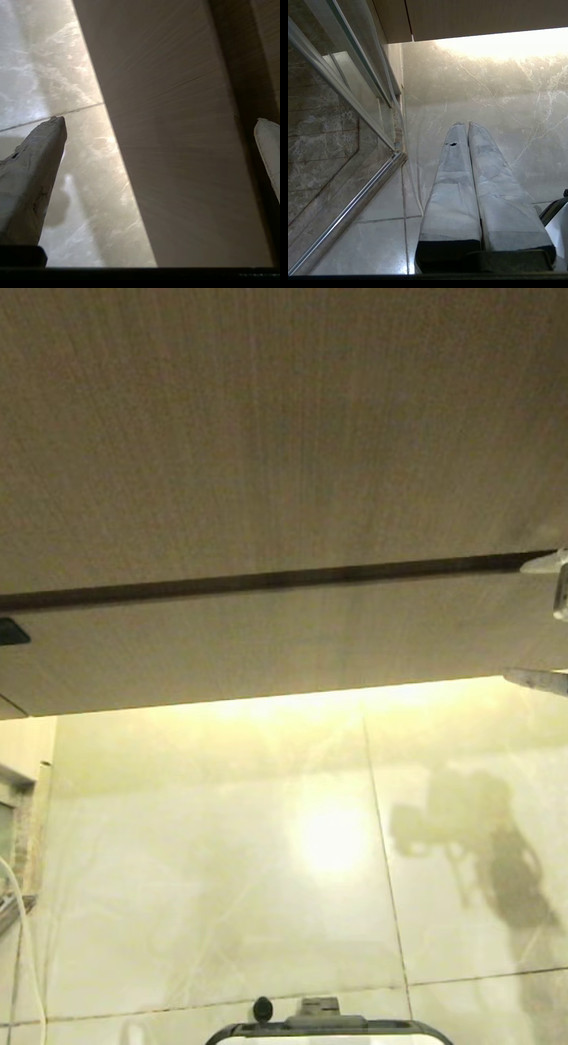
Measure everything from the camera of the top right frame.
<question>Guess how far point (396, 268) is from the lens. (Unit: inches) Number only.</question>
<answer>23.4</answer>
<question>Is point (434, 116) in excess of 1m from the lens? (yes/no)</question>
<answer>No</answer>
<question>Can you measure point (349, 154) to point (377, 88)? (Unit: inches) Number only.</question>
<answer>8.2</answer>
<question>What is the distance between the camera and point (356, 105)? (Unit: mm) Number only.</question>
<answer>385</answer>
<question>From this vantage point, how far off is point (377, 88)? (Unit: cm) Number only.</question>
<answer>56.2</answer>
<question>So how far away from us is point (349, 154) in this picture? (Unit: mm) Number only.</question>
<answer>671</answer>
